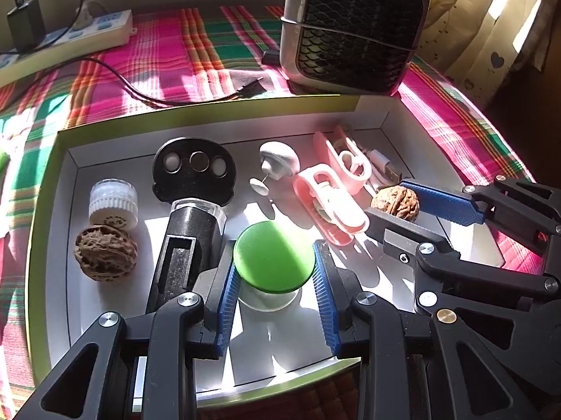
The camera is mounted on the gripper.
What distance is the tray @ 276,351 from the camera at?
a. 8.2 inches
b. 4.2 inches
b. 4.2 inches
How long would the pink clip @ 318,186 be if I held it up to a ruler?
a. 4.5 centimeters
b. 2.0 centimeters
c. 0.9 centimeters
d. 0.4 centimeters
a. 4.5 centimeters
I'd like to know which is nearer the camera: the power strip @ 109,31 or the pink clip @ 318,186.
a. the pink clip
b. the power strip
a. the pink clip
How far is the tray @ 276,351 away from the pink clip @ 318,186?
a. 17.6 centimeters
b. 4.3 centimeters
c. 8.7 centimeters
c. 8.7 centimeters
